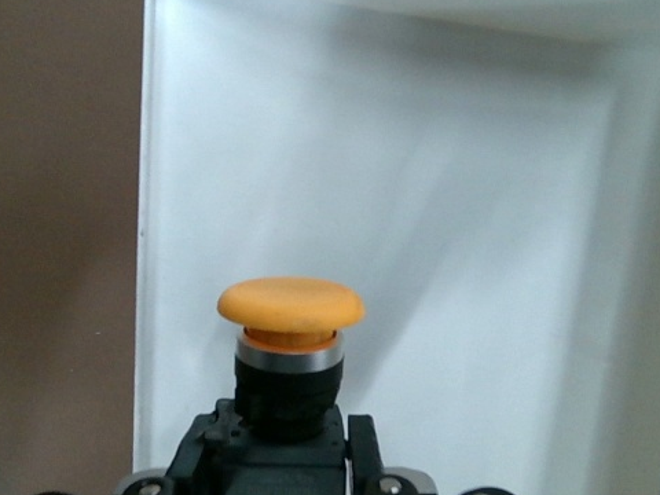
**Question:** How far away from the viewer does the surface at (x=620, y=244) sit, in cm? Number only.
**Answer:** 21

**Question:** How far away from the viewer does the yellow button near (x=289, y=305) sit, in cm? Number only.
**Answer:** 15

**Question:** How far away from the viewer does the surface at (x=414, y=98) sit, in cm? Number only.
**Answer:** 19

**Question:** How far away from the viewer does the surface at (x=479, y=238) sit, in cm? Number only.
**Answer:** 21

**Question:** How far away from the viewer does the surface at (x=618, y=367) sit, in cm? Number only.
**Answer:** 22

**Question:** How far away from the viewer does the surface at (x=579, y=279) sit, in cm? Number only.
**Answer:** 22

